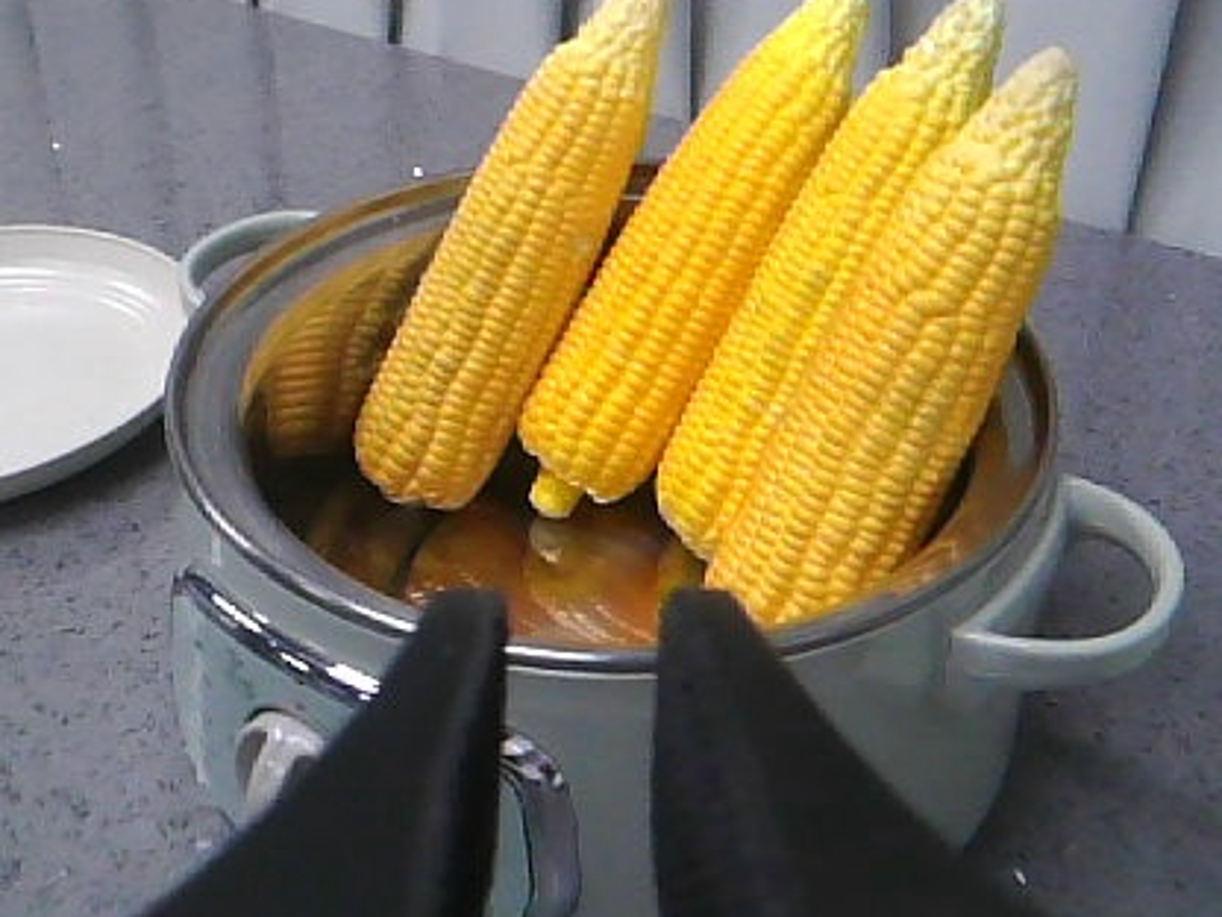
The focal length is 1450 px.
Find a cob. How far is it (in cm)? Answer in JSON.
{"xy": [618, 380], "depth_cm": 44.1}
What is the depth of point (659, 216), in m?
0.45
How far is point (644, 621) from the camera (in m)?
0.45
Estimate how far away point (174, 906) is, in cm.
7.3
